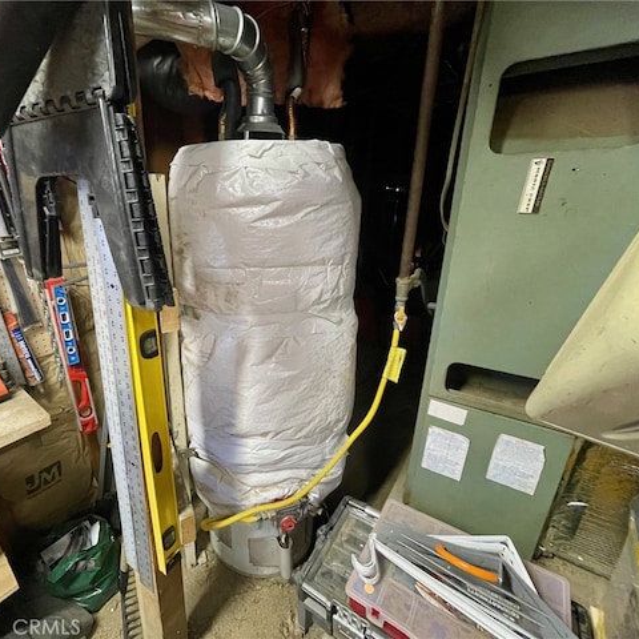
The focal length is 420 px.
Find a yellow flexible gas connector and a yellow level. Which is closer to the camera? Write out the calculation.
Yellow flexible gas connector: pixel (342, 449), depth ≈ 132.8 cm
Yellow level: pixel (153, 430), depth ≈ 99.4 cm
Depths: 99.4 < 132.8
Closer to the camera: yellow level
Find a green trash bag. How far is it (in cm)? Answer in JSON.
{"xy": [81, 562], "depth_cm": 145.6}
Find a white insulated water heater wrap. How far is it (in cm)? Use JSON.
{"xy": [265, 313], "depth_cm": 112.4}
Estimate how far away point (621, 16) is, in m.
0.93
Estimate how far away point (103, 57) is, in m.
0.68
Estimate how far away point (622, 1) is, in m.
0.93
